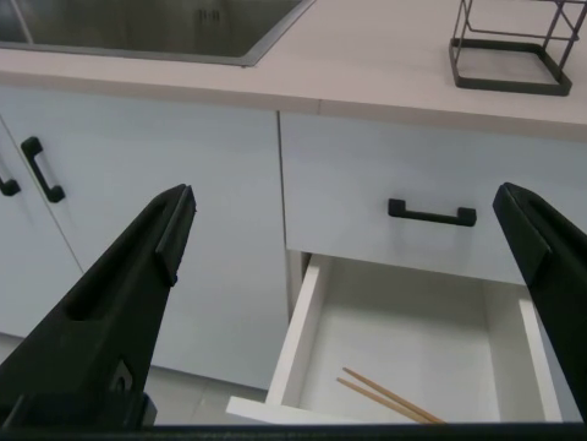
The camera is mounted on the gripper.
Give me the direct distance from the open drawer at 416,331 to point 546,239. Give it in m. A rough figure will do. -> 0.61 meters
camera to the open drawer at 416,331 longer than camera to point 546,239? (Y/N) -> Y
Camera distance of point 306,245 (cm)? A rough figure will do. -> 56 centimeters
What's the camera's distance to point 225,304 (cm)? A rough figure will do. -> 69 centimeters
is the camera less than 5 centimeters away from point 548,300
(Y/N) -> N
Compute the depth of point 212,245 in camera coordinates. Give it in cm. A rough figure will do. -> 61 centimeters
